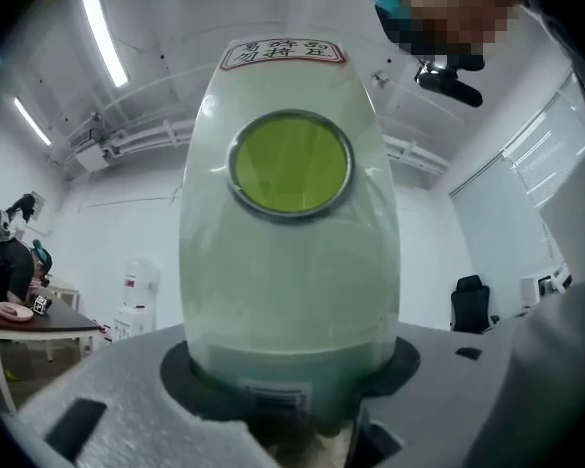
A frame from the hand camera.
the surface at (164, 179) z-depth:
168 cm
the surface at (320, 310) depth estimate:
6 cm
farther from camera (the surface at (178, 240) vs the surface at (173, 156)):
The surface at (173, 156)
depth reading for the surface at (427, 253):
159 cm
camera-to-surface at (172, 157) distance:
184 cm
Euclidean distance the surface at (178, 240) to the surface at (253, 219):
179 cm
